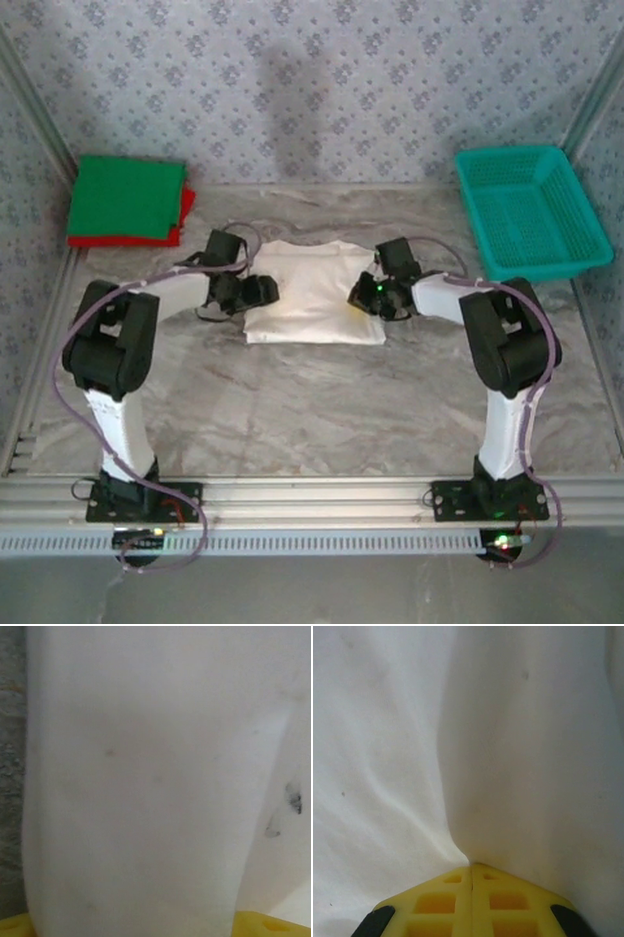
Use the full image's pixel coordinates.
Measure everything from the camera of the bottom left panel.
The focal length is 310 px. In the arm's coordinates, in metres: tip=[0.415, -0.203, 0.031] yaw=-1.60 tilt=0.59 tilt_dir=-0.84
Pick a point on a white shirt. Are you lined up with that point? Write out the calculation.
White shirt: pixel (133, 782)
Spot straight below the gripper: (133, 922)
Error right in the image ≈ 0.000 m
Error up in the image ≈ 0.045 m
Image right, in the arm's axes = (cos(yaw), sin(yaw)) = (cos(-1.60), sin(-1.60)) = (-0.029, -1.000)
Image up, in the arm's axes = (-sin(yaw), cos(yaw)) = (1.000, -0.029)
Move = error right × image right + error up × image up = 0.000 × (-0.029, -1.000) + 0.045 × (1.000, -0.029) = (0.045, -0.001) m
Goal = tip + move = (0.415, -0.203) + (0.045, -0.001) = (0.460, -0.204) m
Distance to move = √(0.045² + (-0.001)²) = 0.045 m
Lined up (within 0.02 m)? 0.045 ≥ 0.02, so no
